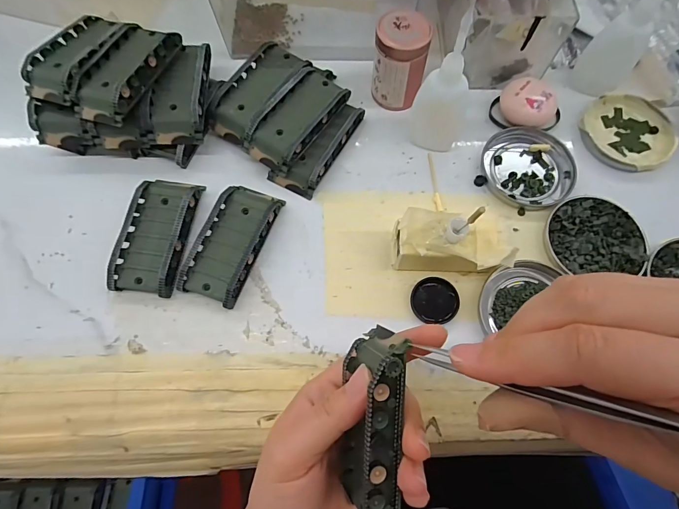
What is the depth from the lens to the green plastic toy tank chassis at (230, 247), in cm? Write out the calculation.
Opposite edges: (255, 190), (203, 295)
Actual span parallel to the image plane ≈ 9.0 cm
Span in the image = √((255 - 203)² + (295 - 190)²) = 117 px
Focal length ≈ 370 px
Depth = focal length × actual span / span in the image = 370 × 9.0 / 117 = 28.5 cm
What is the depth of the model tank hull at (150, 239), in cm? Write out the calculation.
Opposite edges: (170, 181), (135, 291)
Actual span parallel to the image plane ≈ 8.9 cm
Span in the image = √((170 - 135)² + (291 - 181)²) = 115 px
Depth = focal length × actual span / span in the image = 370 × 8.9 / 115 = 28.6 cm
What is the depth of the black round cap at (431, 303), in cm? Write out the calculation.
Opposite edges: (409, 300), (459, 300)
Actual span parallel to the image plane ≈ 3.8 cm
Span in the image = 459 - 409 = 50 px
Depth = focal length × actual span / span in the image = 370 × 3.8 / 50 = 28.1 cm
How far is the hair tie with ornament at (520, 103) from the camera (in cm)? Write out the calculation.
Opposite edges: (489, 112), (559, 112)
Actual span parallel to the image plane ≈ 6.3 cm
Span in the image = 559 - 489 = 70 px
Depth = focal length × actual span / span in the image = 370 × 6.3 / 70 = 33.3 cm
